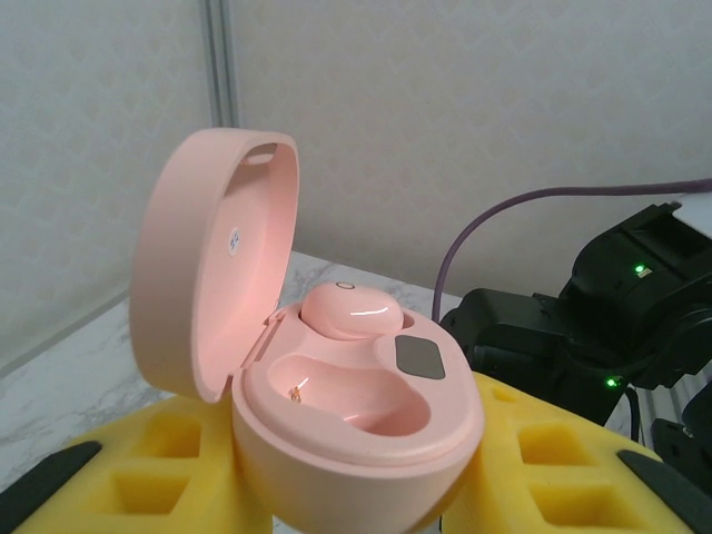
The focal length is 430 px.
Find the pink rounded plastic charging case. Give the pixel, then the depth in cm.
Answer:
(367, 439), 5.4 cm

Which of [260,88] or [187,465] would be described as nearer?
[187,465]

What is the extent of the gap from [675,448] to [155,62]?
831mm

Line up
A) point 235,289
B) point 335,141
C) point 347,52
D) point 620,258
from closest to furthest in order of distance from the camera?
point 235,289 → point 620,258 → point 347,52 → point 335,141

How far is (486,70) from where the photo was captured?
0.600 meters

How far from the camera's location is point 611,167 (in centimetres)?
59.3

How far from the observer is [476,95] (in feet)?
2.032

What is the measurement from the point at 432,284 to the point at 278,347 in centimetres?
73.4

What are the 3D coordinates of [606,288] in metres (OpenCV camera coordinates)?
(0.149, 0.013, 0.253)

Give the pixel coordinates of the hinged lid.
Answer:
(206,267)

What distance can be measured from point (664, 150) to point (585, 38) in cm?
17.8

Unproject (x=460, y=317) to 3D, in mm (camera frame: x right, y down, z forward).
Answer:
(67, 32, 273)

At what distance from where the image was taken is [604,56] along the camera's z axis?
54.0 centimetres

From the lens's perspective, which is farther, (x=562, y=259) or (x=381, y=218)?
(x=381, y=218)

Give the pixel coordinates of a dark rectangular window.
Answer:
[419,358]

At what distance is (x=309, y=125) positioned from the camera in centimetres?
74.9

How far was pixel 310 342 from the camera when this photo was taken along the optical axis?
7.9 centimetres

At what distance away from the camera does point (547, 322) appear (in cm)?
25.9

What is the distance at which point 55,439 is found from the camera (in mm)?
444

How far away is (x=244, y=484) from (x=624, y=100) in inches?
25.86
